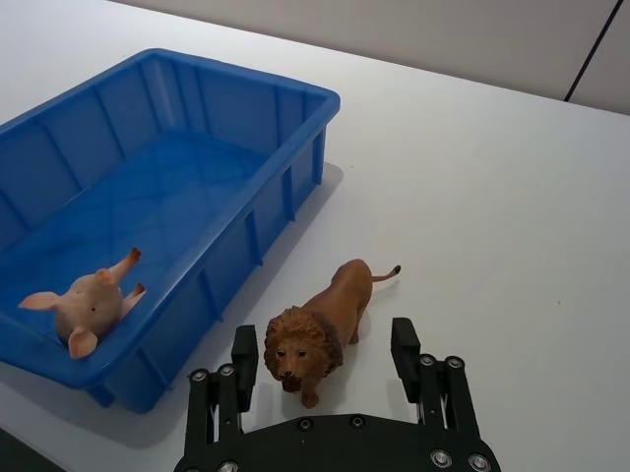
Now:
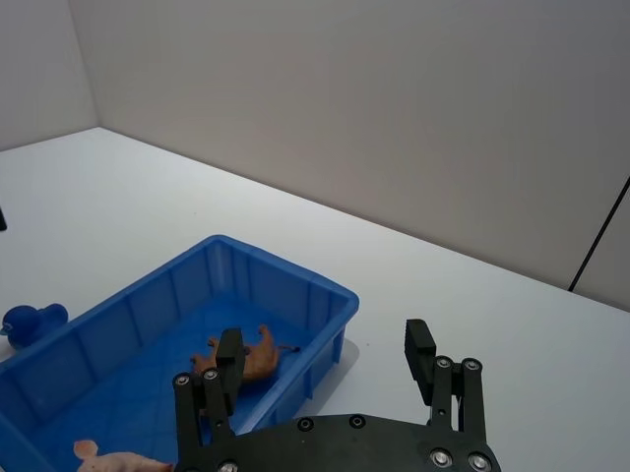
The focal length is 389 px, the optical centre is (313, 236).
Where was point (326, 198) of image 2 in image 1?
[285, 29]
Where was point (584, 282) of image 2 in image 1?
[582, 89]
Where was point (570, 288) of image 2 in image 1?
[566, 98]
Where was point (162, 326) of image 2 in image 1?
[103, 167]
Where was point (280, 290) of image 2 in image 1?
[241, 110]
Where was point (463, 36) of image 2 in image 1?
out of view
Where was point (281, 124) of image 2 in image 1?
out of view
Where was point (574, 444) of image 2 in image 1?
[582, 234]
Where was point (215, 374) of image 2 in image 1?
on the gripper
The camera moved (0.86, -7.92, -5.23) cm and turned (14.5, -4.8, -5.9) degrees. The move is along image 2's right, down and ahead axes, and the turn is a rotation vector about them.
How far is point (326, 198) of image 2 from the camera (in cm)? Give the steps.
Match in image 1: (285, 29)
Lens distortion: small
With the camera's turn undone = (285, 29) rotated by (-14.5, 4.8, 5.9) degrees = (333, 142)
Shift in y = 142 − 198 = -56 px
Pixels from centre = 142 − 236 = -94 px
Depth = (focal length × move down − pixels from centre × move ahead) / shift = (389 × (-7.92) − (-94) × (-5.23)) / (-56) = (-3080.88 − 491.62) / (-56) = -3572.5 / (-56) = 63.8 cm
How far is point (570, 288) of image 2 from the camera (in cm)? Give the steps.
Match in image 1: (566, 98)
Lens distortion: small
With the camera's turn undone = (566, 98) rotated by (-14.5, 4.8, 5.9) degrees = (609, 225)
Shift in y = 225 − 288 = -63 px
Pixels from centre = 225 − 236 = -11 px
Depth = (focal length × move down − pixels from centre × move ahead) / shift = (389 × (-7.92) − (-11) × (-5.23)) / (-63) = (-3080.88 − 57.53) / (-63) = -3138.41 / (-63) = 49.8 cm
